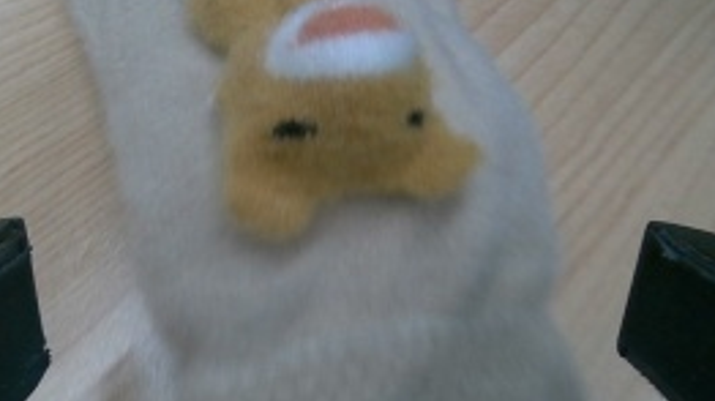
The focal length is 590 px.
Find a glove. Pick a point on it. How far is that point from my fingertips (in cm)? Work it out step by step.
Where the fingertips would meet: pixel (345, 287), depth ≈ 11.2 cm
Glove: pixel (356, 336), depth ≈ 11.3 cm
Ahead = object depth − fingertip depth = 11.3 − 11.2 = 0.1 cm
Right of the fingertips ≈ 0.2 cm
Down from the fingertips ≈ 0.9 cm
Distance = √(ahead² + right² + down²) = √(0.1² + 0.2² + 0.9²) = 0.9 cm
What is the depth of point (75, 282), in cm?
13.7
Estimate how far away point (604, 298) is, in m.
0.147
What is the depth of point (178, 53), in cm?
15.4
